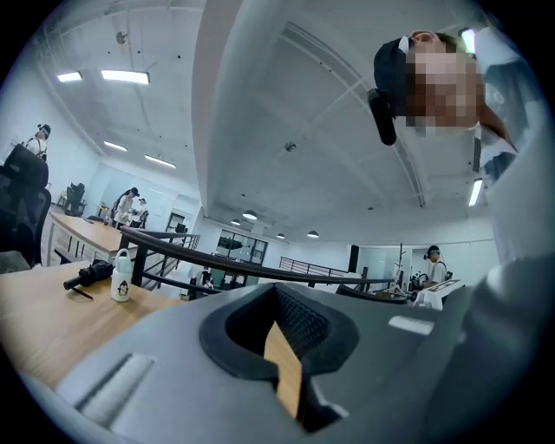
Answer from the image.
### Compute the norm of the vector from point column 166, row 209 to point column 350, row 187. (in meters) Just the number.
6.08

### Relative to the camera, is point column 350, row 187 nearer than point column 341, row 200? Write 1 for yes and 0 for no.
1

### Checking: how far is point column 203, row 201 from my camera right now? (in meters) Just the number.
3.89

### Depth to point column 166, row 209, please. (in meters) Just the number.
3.84

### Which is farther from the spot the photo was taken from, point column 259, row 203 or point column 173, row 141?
point column 259, row 203

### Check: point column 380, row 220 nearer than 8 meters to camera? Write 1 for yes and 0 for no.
1

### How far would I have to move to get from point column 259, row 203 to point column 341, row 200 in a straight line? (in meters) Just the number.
3.24

